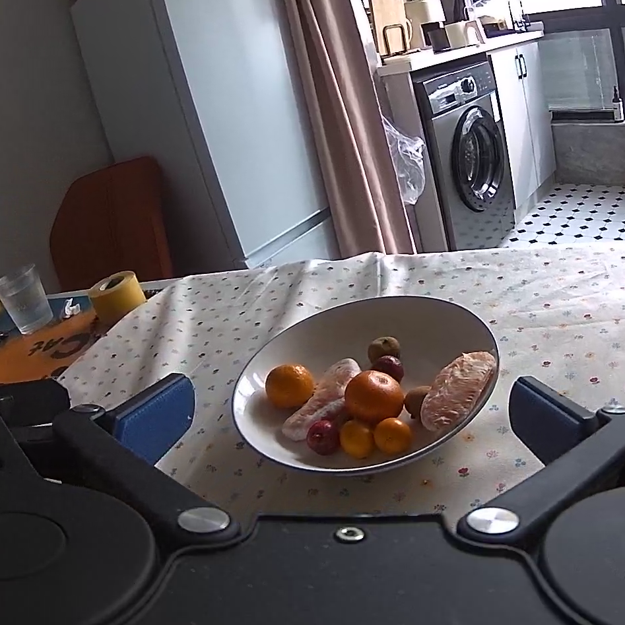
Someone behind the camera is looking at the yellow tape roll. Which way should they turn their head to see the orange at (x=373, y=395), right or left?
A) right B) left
A)
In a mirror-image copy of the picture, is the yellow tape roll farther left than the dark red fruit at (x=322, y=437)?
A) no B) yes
A)
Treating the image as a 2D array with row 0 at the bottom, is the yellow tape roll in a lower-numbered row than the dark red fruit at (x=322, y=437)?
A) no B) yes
A)
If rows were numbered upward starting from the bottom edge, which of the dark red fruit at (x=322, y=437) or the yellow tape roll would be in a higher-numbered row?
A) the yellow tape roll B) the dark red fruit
A)
